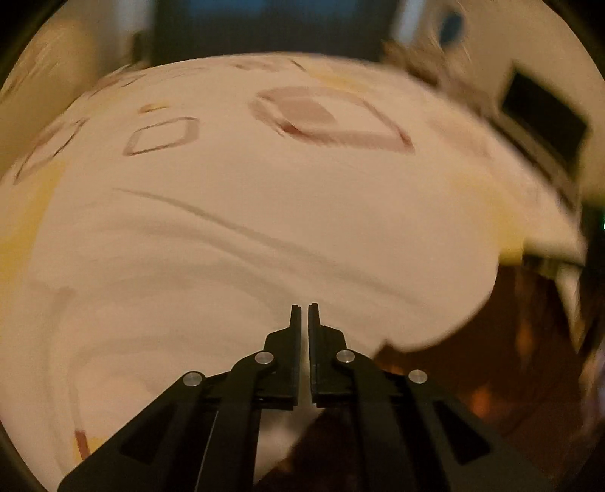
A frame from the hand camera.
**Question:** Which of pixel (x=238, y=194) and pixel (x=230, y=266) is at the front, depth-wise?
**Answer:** pixel (x=230, y=266)

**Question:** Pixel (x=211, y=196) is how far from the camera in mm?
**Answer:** 184

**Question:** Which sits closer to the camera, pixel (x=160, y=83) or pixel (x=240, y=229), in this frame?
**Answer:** pixel (x=240, y=229)

